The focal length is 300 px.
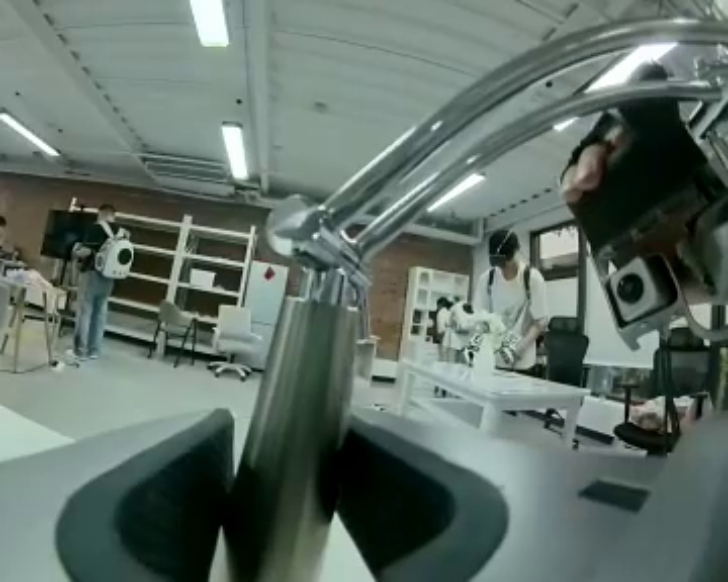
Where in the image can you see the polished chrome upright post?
(296,389)

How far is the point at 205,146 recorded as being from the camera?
3390mm

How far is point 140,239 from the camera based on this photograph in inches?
144.45

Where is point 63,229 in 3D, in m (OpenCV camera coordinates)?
(-4.041, -0.770, 2.801)

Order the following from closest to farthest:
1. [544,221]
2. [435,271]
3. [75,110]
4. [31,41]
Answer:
[31,41]
[75,110]
[544,221]
[435,271]

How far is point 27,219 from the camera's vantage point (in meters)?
2.933

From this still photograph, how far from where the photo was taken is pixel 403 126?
9.511 ft

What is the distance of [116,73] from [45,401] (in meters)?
2.996

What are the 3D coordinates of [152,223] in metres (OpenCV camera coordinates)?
(-3.023, -0.958, 3.626)

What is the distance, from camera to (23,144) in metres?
2.508

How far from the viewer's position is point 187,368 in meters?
3.133

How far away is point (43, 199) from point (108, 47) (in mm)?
3568

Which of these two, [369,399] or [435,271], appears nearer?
[369,399]

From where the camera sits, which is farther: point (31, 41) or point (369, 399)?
point (369, 399)

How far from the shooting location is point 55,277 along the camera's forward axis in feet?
9.665

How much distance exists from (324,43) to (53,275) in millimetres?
4770

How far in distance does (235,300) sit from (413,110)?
3.254 meters

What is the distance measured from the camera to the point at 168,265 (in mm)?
3771
